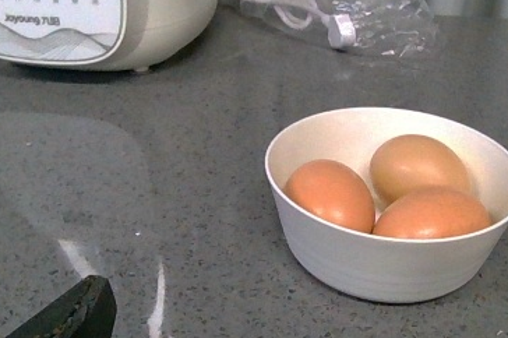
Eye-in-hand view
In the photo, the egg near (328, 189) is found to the right of the gripper.
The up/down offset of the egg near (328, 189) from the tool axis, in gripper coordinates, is 6.3 centimeters down.
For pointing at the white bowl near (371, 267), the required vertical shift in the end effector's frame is down.
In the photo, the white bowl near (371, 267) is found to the right of the gripper.
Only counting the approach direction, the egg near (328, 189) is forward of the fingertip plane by 13.6 centimeters.
